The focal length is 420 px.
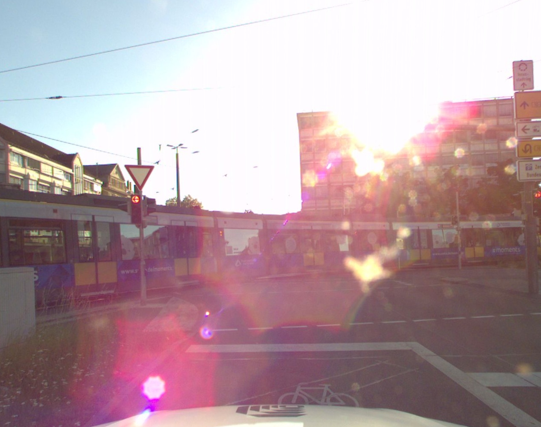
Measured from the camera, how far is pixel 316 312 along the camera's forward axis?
32.7ft

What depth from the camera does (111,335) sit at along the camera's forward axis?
567 cm

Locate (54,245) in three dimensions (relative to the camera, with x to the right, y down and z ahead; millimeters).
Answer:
(-6098, 883, 11662)

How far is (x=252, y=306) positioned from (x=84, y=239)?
5595 millimetres

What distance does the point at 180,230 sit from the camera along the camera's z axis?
53.5ft

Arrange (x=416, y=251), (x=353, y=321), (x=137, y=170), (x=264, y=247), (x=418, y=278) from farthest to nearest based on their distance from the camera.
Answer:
(x=416, y=251) → (x=264, y=247) → (x=418, y=278) → (x=137, y=170) → (x=353, y=321)

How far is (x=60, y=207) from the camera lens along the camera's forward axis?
12.0 meters

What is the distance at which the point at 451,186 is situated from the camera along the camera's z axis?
1891 inches

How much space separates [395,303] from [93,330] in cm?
819

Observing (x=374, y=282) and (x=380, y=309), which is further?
(x=374, y=282)

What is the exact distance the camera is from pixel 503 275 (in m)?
19.6

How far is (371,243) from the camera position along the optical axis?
993 inches

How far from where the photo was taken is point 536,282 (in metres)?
15.8

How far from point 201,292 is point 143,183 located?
16.5 ft

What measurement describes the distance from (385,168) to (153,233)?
44.9 meters

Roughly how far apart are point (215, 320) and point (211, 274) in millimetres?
8704

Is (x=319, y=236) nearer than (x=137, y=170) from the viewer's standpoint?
No

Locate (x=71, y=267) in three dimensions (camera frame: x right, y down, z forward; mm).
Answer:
(-5785, 1548, 11966)

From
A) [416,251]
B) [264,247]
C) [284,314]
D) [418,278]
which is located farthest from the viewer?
[416,251]

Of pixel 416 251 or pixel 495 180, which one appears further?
pixel 495 180

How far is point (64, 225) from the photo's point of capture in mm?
11977

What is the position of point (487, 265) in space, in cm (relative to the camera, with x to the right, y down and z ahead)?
(1416, 336, 2709)

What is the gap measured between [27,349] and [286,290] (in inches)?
441
